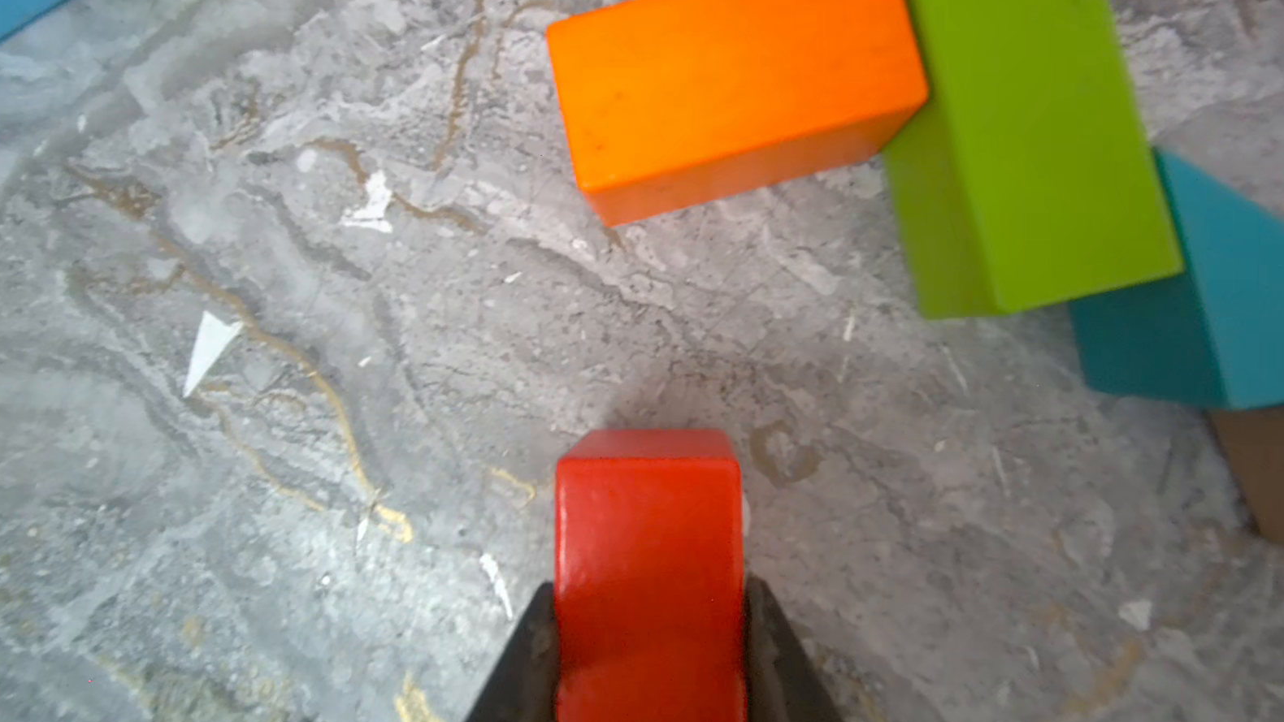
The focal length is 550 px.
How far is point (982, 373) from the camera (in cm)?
11.4
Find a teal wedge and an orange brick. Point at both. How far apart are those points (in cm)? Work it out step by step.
Teal wedge: at (1275, 304), depth ≈ 8.4 cm
Orange brick: at (735, 75), depth ≈ 9.1 cm
Gap in the image plane ≈ 9.0 cm
Depth gap = 9.1 − 8.4 = 0.7 cm
Distance = √(gap in the image plane² + depth gap²) = √(9.0² + 0.7²) = 9.0 cm
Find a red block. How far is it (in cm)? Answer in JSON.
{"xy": [650, 550], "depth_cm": 8.4}
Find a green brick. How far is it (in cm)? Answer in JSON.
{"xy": [1029, 102], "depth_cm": 8.7}
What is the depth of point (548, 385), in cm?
12.0
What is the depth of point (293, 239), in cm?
12.6
